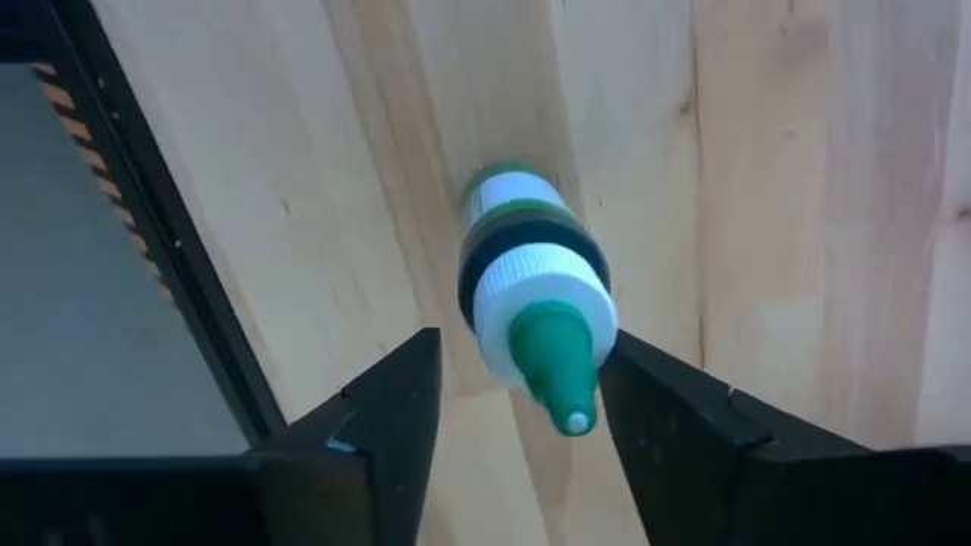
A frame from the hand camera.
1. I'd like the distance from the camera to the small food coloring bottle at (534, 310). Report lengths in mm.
approx. 84 millimetres
